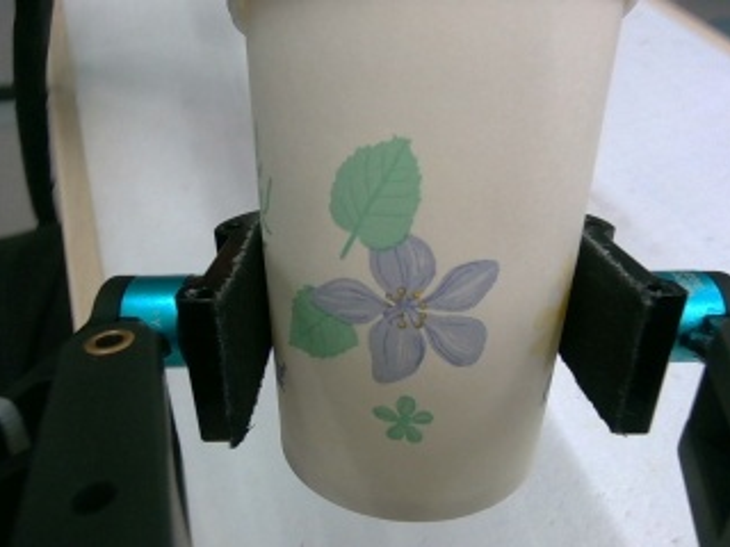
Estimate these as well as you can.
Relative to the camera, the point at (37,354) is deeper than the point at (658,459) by 0.123 meters.
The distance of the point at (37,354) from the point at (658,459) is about 0.348 meters.
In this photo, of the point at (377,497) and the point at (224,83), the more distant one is the point at (224,83).
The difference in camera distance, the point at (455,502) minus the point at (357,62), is 0.023 meters.
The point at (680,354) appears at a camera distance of 0.074 meters.
